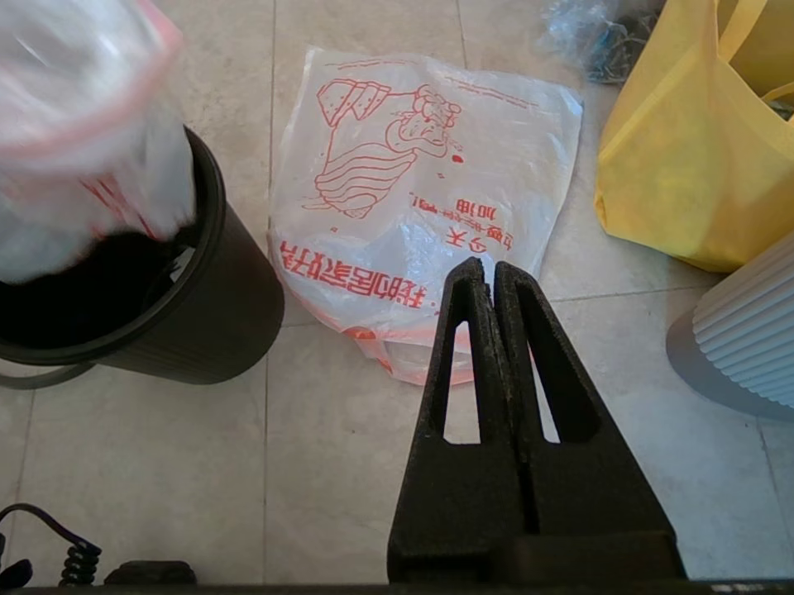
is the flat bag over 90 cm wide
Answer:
Nope
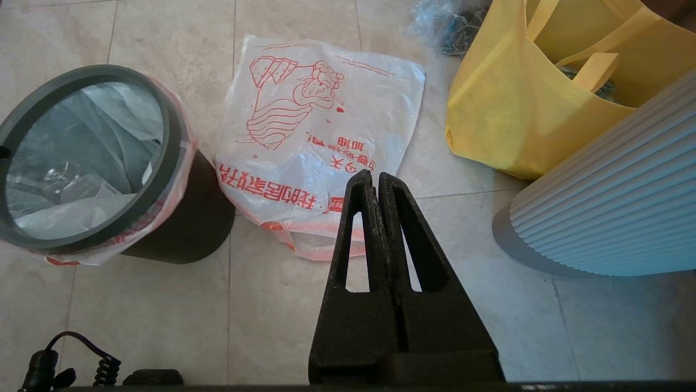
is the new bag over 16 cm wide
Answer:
Yep
